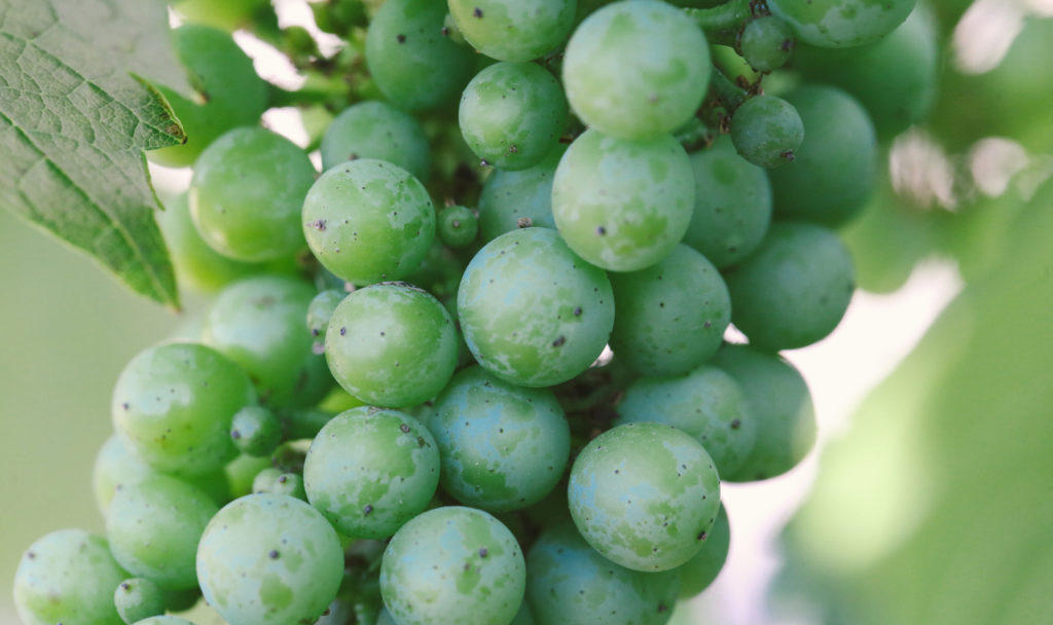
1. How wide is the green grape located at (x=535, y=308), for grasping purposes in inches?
0.5 in
